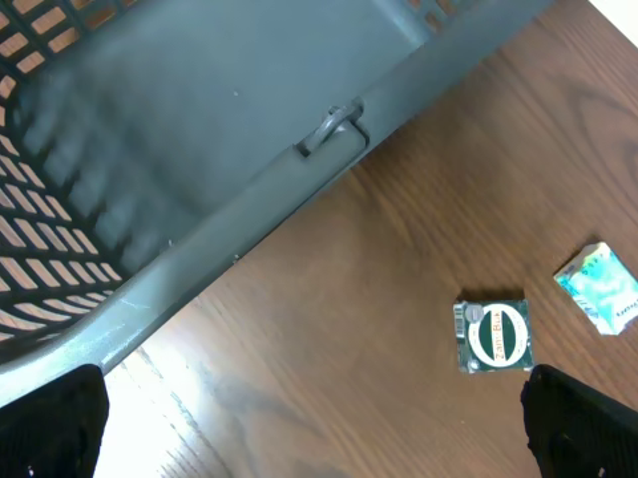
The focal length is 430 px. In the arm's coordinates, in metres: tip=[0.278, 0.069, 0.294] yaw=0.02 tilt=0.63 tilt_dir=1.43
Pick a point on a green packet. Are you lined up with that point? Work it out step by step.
Green packet: at (492, 323)
Where the gripper would land, going straight down: (270, 332)
Gap right in the image ≈ 0.196 m
Gap up in the image ≈ 0.010 m
Image right, in the arm's axes = (cos(yaw), sin(yaw)) = (cos(0.02), sin(0.02)) = (1.000, 0.020)
Image up, in the arm's axes = (-sin(yaw), cos(yaw)) = (-0.020, 1.000)
Move = gap right · image right + gap up · image up = 0.196 · (1.000, 0.020) + 0.010 · (-0.020, 1.000) = (0.196, 0.014) m
New position = tip + move = (0.278, 0.069) + (0.196, 0.014) = (0.474, 0.083) m
Length of the move = √(0.196² + 0.014²) = 0.196 m
Lined up (within 0.02 m)? 0.196 ≥ 0.02, so no
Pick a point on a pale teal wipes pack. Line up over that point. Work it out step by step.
Pale teal wipes pack: at (596, 279)
Where the gripper would land, going straight down: (270, 332)
Gap right in the image ≈ 0.294 m
Gap up in the image ≈ 0.050 m
Image right, in the arm's axes = (cos(yaw), sin(yaw)) = (cos(0.02), sin(0.02)) = (1.000, 0.020)
Image up, in the arm's axes = (-sin(yaw), cos(yaw)) = (-0.020, 1.000)
Move = gap right · image right + gap up · image up = 0.294 · (1.000, 0.020) + 0.050 · (-0.020, 1.000) = (0.293, 0.056) m
New position = tip + move = (0.278, 0.069) + (0.293, 0.056) = (0.571, 0.125) m
Length of the move = √(0.293² + 0.056²) = 0.298 m
Lined up before the move (within 0.02 m)? 0.298 ≥ 0.02, so no
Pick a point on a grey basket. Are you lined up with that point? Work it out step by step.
Grey basket: at (97, 167)
Where the gripper would land, going straight down: (270, 332)
Gap right in the image ≈ -0.161 m
Gap up in the image ≈ 0.145 m
Image right, in the arm's axes = (cos(yaw), sin(yaw)) = (cos(0.02), sin(0.02)) = (1.000, 0.020)
Image up, in the arm's axes = (-sin(yaw), cos(yaw)) = (-0.020, 1.000)
Move = gap right · image right + gap up · image up = -0.161 · (1.000, 0.020) + 0.145 · (-0.020, 1.000) = (-0.164, 0.142) m
New position = tip + move = (0.278, 0.069) + (-0.164, 0.142) = (0.114, 0.211) m
Length of the move = √((-0.164)² + 0.142²) = 0.217 m
Lined up (within 0.02 m)? 0.217 ≥ 0.02, so no
